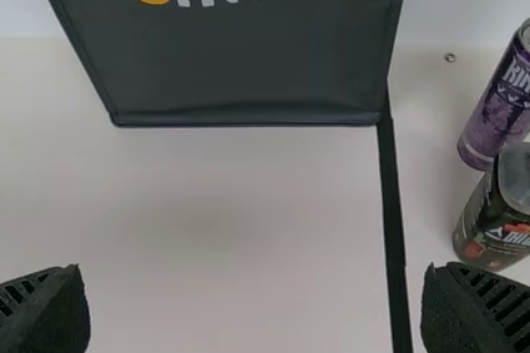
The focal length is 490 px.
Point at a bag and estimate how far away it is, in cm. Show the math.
Pixel: (187, 35)
Edges: (69, 36), (393, 36)
Apparent size = 393 − 69 = 324 px
Actual size ≈ 28.1 cm
Distance = focal length × actual size ÷ apparent size = 490 × 28.1 ÷ 324 = 42.5 cm
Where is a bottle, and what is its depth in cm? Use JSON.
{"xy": [529, 196], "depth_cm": 35.7}
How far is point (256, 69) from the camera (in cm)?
45.4
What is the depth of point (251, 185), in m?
0.505
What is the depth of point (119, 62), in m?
0.442
